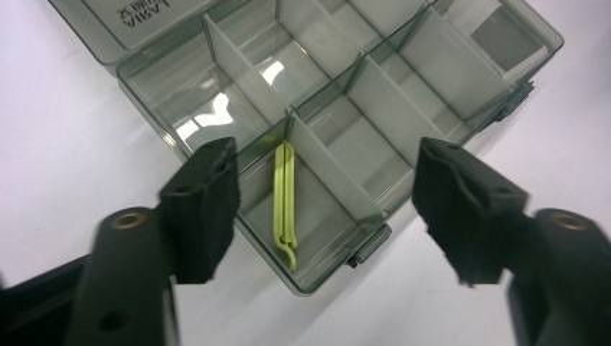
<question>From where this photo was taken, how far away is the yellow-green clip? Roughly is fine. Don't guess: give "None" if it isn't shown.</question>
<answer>The distance from the camera to the yellow-green clip is 0.16 metres.</answer>
